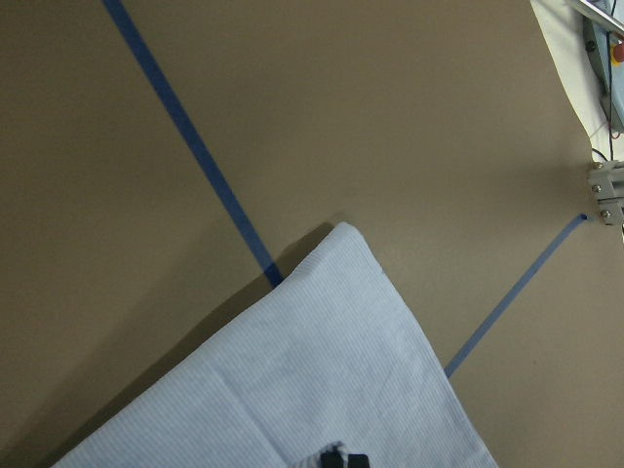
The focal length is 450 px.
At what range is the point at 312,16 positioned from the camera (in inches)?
13.20

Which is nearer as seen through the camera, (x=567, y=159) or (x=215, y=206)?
(x=215, y=206)

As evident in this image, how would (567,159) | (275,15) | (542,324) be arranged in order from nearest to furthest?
(275,15) → (542,324) → (567,159)

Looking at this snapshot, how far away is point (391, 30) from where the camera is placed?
375 millimetres

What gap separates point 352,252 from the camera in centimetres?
32.5

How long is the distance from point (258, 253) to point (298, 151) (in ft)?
0.258

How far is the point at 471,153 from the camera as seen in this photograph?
41.6cm

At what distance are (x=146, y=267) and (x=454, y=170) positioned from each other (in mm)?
273

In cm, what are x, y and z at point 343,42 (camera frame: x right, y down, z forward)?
(2.4, -14.9, 34.8)

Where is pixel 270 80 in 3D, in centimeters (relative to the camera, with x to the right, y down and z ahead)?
(-2.9, -10.8, 31.4)

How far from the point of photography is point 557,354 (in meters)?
0.462

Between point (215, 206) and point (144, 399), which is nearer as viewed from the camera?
point (144, 399)

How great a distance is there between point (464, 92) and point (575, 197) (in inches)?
7.55

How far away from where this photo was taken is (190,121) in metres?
0.284

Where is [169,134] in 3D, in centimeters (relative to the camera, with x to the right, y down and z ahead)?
(-8.7, -6.2, 27.6)

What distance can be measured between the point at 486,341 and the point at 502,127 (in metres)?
0.206

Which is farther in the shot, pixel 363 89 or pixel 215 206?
pixel 363 89

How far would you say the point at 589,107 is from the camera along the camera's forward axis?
717 mm

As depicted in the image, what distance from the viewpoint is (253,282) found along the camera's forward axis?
0.297 metres

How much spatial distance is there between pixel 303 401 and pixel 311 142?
0.592ft

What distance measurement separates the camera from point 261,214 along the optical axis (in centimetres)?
30.3

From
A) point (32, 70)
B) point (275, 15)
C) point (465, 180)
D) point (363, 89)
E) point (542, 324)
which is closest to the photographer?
point (32, 70)

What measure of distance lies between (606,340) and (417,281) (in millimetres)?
299
